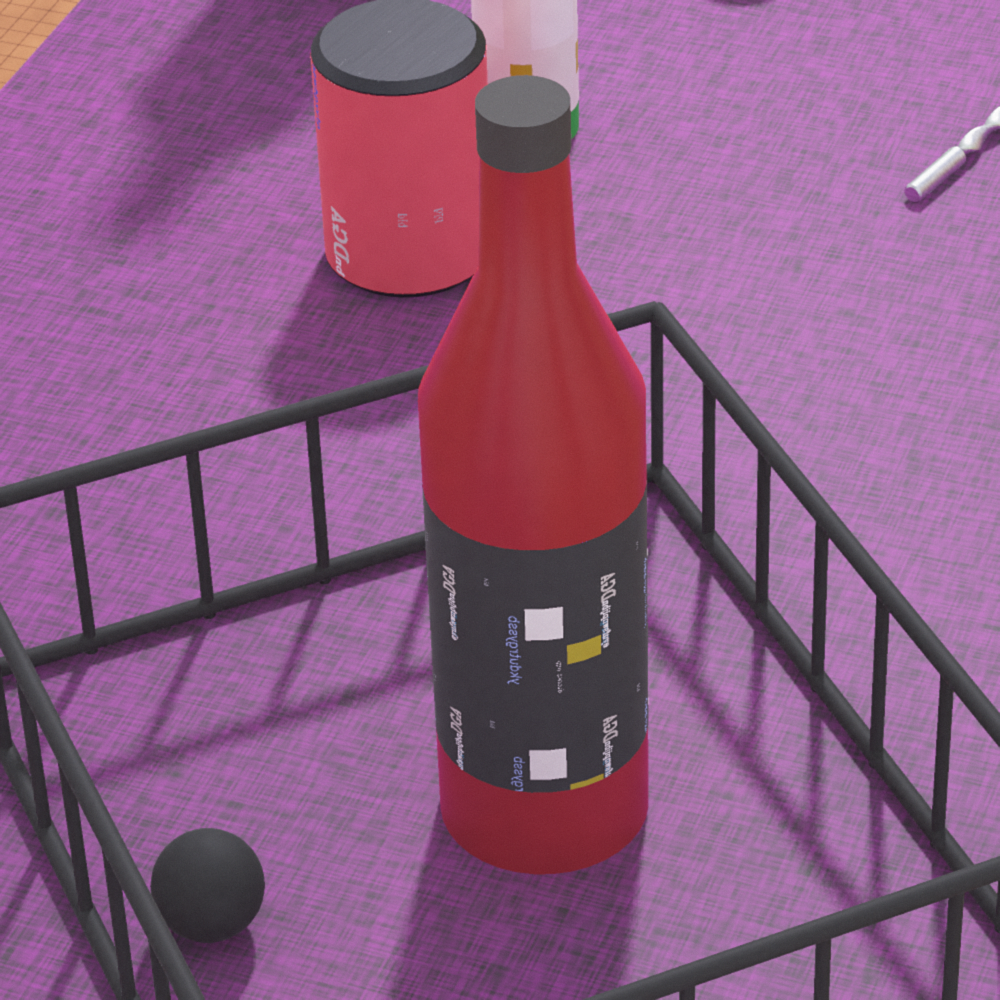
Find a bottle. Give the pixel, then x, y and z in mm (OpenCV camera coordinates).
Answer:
(535, 522), at (12, 7, 1201)

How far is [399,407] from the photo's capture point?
151.8 cm

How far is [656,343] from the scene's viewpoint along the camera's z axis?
56.26 inches

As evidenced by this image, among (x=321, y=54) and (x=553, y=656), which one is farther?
(x=321, y=54)

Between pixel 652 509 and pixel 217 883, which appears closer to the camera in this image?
pixel 217 883

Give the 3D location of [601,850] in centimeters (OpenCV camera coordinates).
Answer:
(3.6, 12.5, 130.3)

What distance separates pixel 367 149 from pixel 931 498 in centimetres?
27.9

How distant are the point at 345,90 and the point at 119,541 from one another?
0.704ft

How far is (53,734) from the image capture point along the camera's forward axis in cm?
123.7

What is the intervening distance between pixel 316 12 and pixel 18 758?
1.774ft

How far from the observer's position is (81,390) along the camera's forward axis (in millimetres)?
1534

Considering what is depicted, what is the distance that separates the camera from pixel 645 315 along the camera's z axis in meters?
1.417

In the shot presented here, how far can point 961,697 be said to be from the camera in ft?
4.075

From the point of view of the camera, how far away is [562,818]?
4.218ft

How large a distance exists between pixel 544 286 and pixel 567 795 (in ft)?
0.670

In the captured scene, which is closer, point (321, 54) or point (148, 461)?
point (148, 461)

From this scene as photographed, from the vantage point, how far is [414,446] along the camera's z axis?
1.497 metres

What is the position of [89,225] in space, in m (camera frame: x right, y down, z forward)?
(-0.183, -0.122, 1.629)
